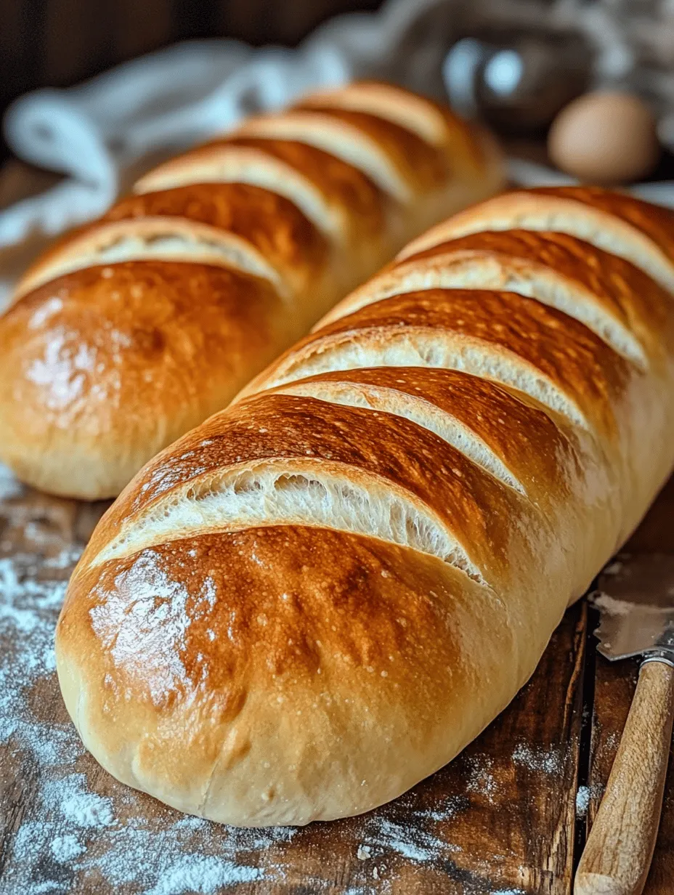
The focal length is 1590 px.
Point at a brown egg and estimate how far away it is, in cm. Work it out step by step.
Position in the image: (604, 138)
Opposite edges: (547, 137), (657, 139)
Span in pixels = sqrt((657 - 547)^2 + (139 - 137)^2) = 110 px
Real span: about 5.4 cm
Depth = focal length * real span / span in pixels = 1590 * 5.4 / 110 = 78.1 cm
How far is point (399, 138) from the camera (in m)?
0.730
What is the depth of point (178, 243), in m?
0.644
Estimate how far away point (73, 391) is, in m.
0.589
